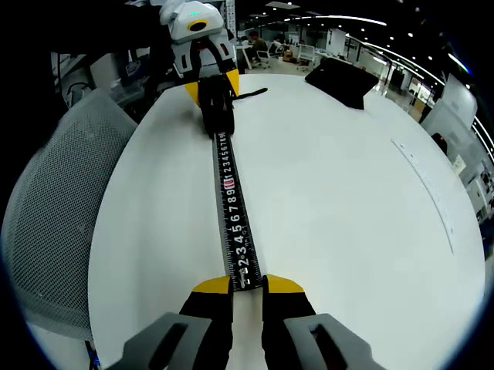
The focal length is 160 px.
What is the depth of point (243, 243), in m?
0.132
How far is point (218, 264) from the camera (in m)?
0.134
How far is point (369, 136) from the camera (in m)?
0.244
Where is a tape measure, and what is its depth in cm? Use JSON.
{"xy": [237, 242], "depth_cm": 13.3}
